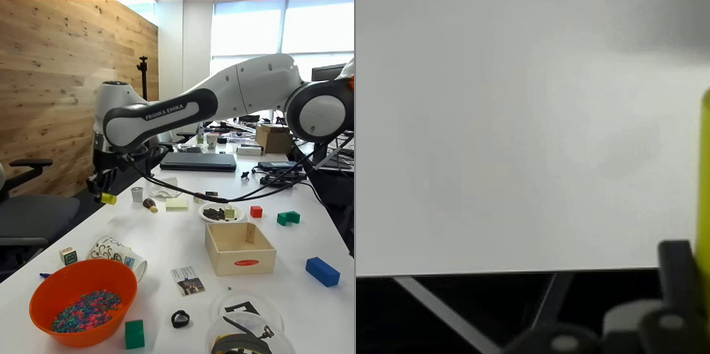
Query: Estimate how far the surface at x=373, y=16 lies from the surface at x=656, y=184 in the physical scene. Report lengths in cm. Format: JSON
Result: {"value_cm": 10.3}
Query: Which is nearest the camera out of the surface at x=656, y=184 and the surface at x=680, y=3? Format: JSON
Result: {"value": "surface at x=680, y=3"}
Query: What distance separates the surface at x=559, y=62 from the camera? Report lengths in cm. Format: JSON
Result: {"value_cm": 22.3}
Query: Need depth of the surface at x=370, y=46 from the camera. Report lengths in cm. Format: JSON
Result: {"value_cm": 22.7}
Query: Work out how far the surface at x=658, y=131 is from the camera's viewpoint. Report lengths in cm. Format: JSON
Result: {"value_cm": 23.3}
Query: Depth of the surface at x=373, y=16 from the viewer? Report lengths in cm. Format: JSON
Result: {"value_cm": 22.1}
